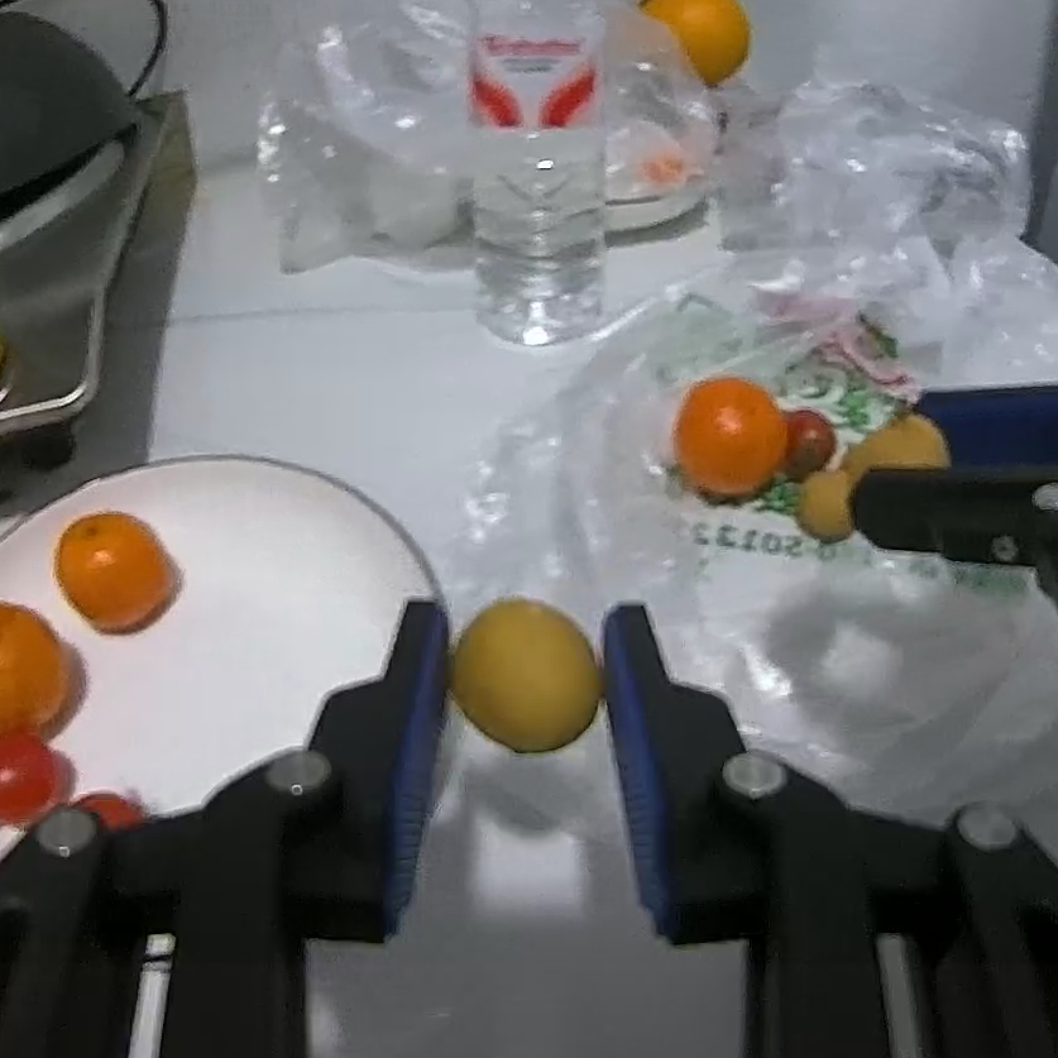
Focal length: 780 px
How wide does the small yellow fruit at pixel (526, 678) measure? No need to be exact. 26 mm
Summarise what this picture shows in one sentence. A black gripper with blue pads holds a round yellow fruit above a white table with a plate of orange and red fruit, crumpled clear plastic bags and a bottle, while another gripper reaches in from the right.
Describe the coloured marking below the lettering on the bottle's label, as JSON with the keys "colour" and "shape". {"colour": "red", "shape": "two slanted shapes forming a V"}
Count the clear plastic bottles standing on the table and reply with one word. One
